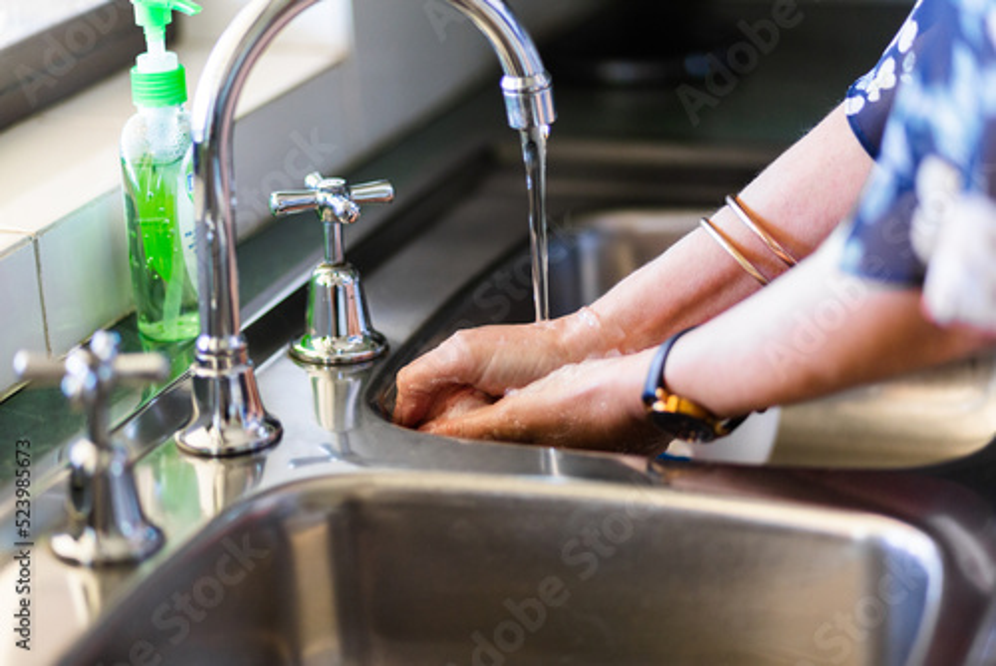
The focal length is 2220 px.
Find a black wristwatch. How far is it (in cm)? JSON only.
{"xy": [680, 407], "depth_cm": 123.0}
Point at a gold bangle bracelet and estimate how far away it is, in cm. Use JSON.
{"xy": [759, 232], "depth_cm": 138.8}
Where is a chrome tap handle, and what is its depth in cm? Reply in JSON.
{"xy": [98, 453], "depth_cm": 112.3}
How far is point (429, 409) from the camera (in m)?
1.34
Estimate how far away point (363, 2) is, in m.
1.68
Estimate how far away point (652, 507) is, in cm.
120.3
